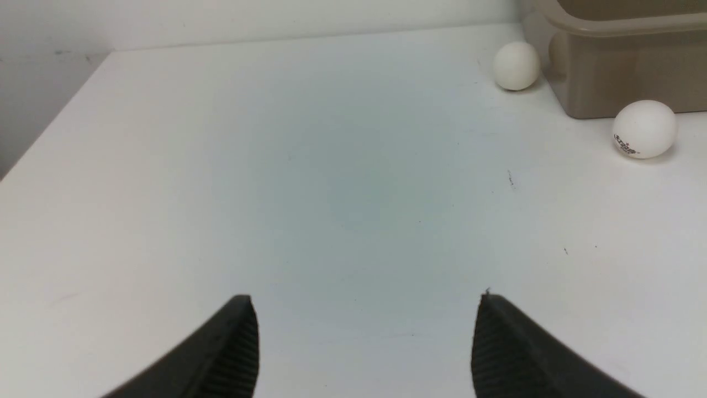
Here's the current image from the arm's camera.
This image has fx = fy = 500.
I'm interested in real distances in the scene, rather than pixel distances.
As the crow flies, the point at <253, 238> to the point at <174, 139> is 6.0 inches.
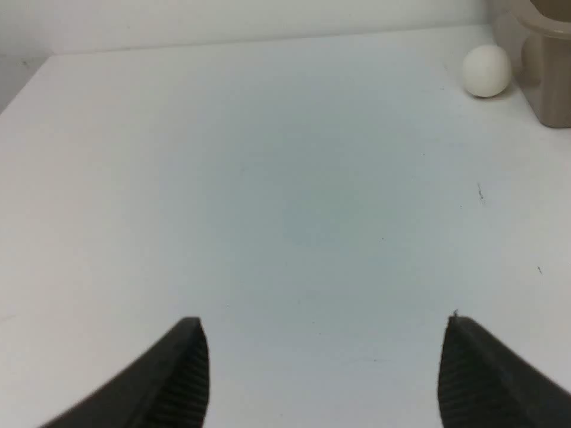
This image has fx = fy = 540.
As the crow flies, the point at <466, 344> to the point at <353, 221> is 9.9 inches.
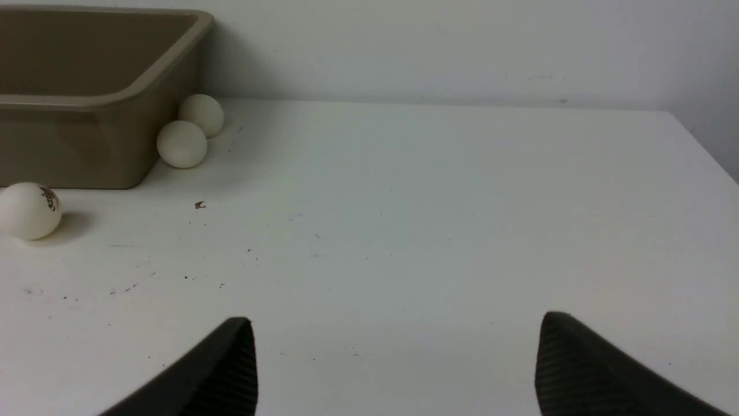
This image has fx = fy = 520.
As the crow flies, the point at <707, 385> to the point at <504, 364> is 4.4 inches.
